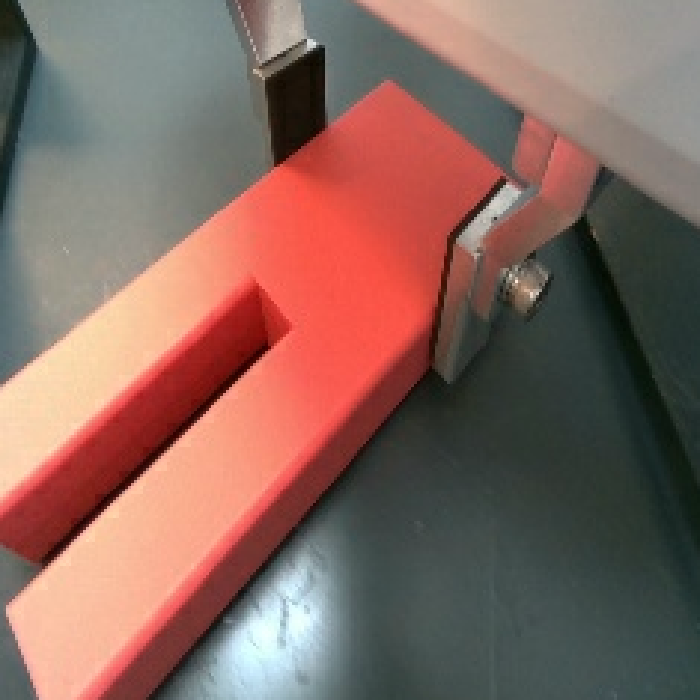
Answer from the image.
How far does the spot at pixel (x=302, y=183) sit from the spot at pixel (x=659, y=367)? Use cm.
Just about 11.7 cm.
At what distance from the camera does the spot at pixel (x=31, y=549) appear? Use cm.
Estimated at 12.2 cm.
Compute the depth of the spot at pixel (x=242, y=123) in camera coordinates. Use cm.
Close to 18.7 cm.
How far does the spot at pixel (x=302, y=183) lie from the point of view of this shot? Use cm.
It's 15.2 cm away.
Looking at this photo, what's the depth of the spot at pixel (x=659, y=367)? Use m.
0.136 m from the camera.
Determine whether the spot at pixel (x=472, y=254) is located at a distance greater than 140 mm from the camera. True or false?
false
